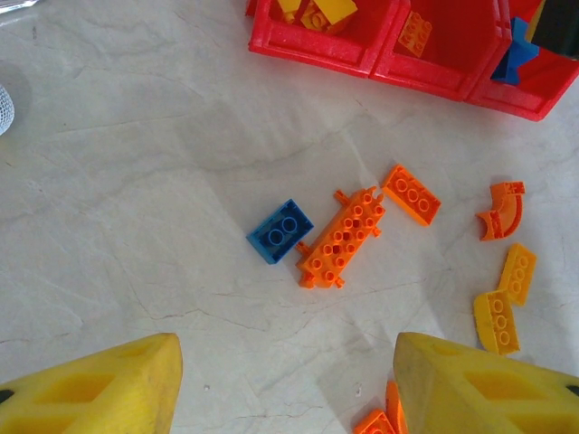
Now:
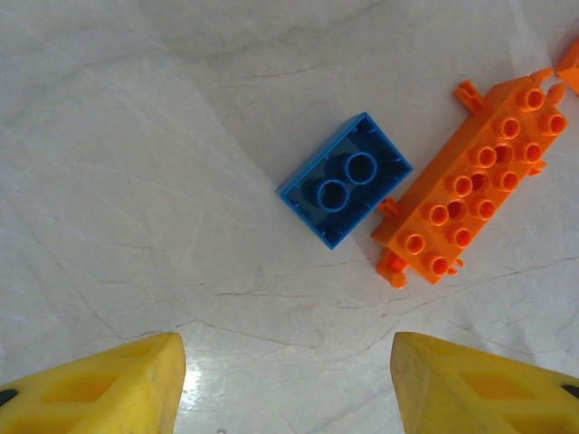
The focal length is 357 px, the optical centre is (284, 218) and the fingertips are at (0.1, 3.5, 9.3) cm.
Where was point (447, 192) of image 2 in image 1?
[331, 239]
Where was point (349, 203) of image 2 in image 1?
[284, 241]
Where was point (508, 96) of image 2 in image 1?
[356, 196]
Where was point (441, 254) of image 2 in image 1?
[330, 270]
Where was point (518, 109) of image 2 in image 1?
[361, 202]
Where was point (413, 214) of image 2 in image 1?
[316, 250]
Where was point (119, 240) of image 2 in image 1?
[160, 259]
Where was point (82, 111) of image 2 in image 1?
[150, 191]
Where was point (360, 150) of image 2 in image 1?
[289, 216]
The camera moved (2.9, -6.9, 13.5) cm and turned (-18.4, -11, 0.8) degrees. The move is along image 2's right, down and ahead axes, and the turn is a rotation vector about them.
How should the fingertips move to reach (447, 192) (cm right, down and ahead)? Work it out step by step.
Same point in image 1: (331, 239)
Lens distortion: small
Without the rotation = (331, 239) rotated by (18.4, 11, -0.8) degrees = (407, 119)
Parallax in y = 119 − 192 = -73 px
Pixels from centre = 119 − 218 = -99 px
Depth = (focal length × move down − pixels from centre × move ahead) / parallax = (357 × (-6.9) − (-99) × 13.5) / (-73) = (-2463.3 − (-1336.5)) / (-73) = -1126.8 / (-73) = 15.4 cm
Right of the camera = (x − centre x) × depth / focal length = (447 − 284) × 15.4 / 357 = 7.0 cm
Down from the camera = (y − centre y) × depth / focal length = (192 − 218) × 15.4 / 357 = -1.1 cm
From the fingertips = (right, down, depth) − fingertips = (7.0, -1.1, 15.4) − (0.1, 3.5, 9.3) = (6.9, -4.6, 6.1) cm
Between the fingers? no
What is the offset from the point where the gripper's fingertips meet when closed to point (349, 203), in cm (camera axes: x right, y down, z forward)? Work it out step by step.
Same point in image 1: (284, 241)
Lens distortion: small
Without the rotation = (284, 241) rotated by (18.4, 11, -0.8) degrees = (355, 123)
Parallax in y = 123 − 203 = -80 px
Pixels from centre = 123 − 218 = -95 px
Depth = (focal length × move down − pixels from centre × move ahead) / parallax = (357 × (-6.9) − (-95) × 13.5) / (-80) = (-2463.3 − (-1282.5)) / (-80) = -1180.8 / (-80) = 14.8 cm
Right of the camera = (x − centre x) × depth / focal length = (349 − 284) × 14.8 / 357 = 2.7 cm
Down from the camera = (y − centre y) × depth / focal length = (203 − 218) × 14.8 / 357 = -0.6 cm
From the fingertips = (right, down, depth) − fingertips = (2.7, -0.6, 14.8) − (0.1, 3.5, 9.3) = (2.6, -4.1, 5.5) cm
Between the fingers? no
